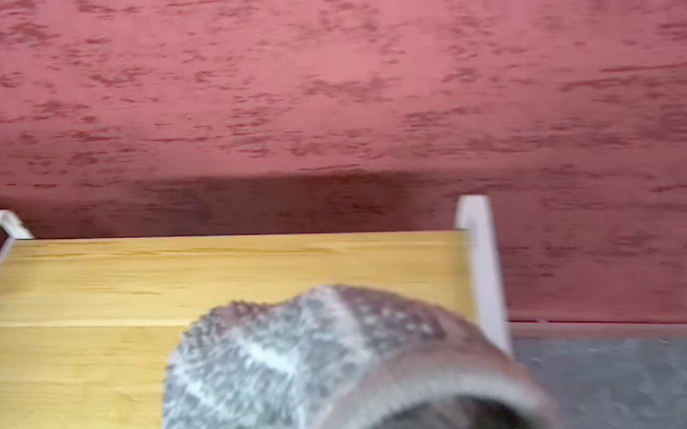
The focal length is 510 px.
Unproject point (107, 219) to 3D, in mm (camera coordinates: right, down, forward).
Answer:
(-260, 7, 566)

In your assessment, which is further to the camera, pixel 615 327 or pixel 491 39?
pixel 615 327

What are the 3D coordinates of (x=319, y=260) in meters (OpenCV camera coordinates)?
(-0.014, 0.026, 0.293)

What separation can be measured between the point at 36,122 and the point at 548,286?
21.96 inches

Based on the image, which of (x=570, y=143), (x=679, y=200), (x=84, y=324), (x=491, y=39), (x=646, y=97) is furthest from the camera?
(x=679, y=200)

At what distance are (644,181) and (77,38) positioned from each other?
501 millimetres

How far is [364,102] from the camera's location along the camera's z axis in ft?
1.422

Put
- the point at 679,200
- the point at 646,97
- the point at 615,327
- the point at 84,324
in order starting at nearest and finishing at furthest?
the point at 84,324, the point at 646,97, the point at 679,200, the point at 615,327

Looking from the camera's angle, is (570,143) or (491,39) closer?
(491,39)

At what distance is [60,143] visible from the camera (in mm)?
490

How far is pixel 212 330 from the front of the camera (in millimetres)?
99

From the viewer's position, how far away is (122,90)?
443mm

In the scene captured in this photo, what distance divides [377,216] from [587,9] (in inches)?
9.96

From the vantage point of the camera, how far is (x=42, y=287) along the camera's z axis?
0.300 metres

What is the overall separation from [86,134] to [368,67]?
27.0cm

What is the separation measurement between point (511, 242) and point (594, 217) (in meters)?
0.084

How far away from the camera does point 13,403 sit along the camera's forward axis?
25.3 cm

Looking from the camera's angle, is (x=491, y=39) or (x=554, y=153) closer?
(x=491, y=39)

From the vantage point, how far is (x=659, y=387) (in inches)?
21.85

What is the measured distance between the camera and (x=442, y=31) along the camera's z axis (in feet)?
1.262

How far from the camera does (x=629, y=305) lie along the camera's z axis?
23.94 inches

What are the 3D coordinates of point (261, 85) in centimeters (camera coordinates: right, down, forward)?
(-6.7, -9.7, 42.7)

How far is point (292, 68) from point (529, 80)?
186 mm
